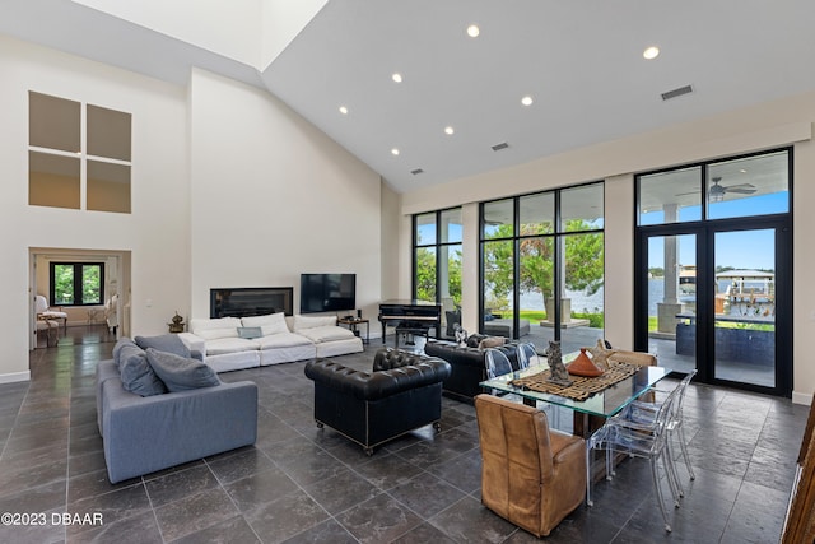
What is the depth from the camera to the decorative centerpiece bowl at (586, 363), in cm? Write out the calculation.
Edges: (580, 348), (600, 376)
Real size parallel to the image plane: about 30.4 cm
Apparent size = sqrt((600 - 580)^2 + (376 - 348)^2) = 34 px
Focal length: about 390 px
Distance = focal length * real size / apparent size = 390 * 30.4 / 34 = 348.7 cm
